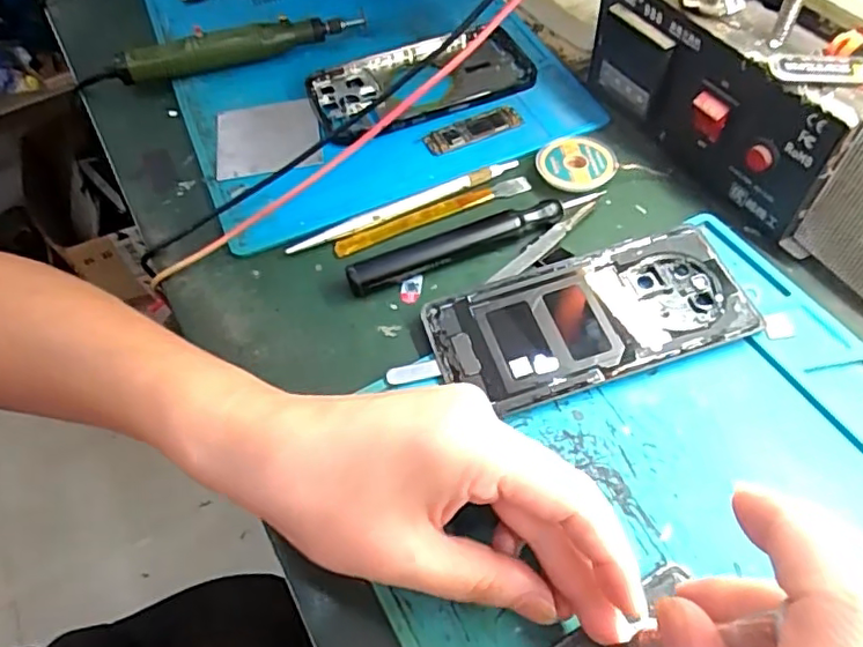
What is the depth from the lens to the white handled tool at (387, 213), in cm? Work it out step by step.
Edge pixels: (285, 252), (519, 162)
True size parallel to the image plane ≈ 14.6 cm
Size in the image = √((519 − 285)² + (252 − 162)²) = 251 px
Focal length ≈ 640 px
Depth = focal length × true size ÷ size in the image = 640 × 14.6 ÷ 251 = 37.2 cm
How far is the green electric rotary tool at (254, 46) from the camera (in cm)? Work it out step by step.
Edge pixels: (117, 72), (363, 18)
True size parallel to the image plane ≈ 18.2 cm
Size in the image = √((363 − 117)² + (72 − 18)²) = 252 px
Depth = focal length × true size ÷ size in the image = 640 × 18.2 ÷ 252 = 46.2 cm
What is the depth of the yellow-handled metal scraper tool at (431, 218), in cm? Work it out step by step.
Edge pixels: (334, 250), (528, 180)
True size parallel to the image plane ≈ 12.0 cm
Size in the image = √((528 − 334)² + (250 − 180)²) = 206 px
Depth = focal length × true size ÷ size in the image = 640 × 12.0 ÷ 206 = 37.3 cm
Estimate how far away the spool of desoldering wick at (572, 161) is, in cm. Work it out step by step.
Edge pixels: (535, 165), (619, 165)
True size parallel to the image plane ≈ 5.0 cm
Size in the image = 619 − 535 = 84 px
Depth = focal length × true size ÷ size in the image = 640 × 5.0 ÷ 84 = 38.1 cm
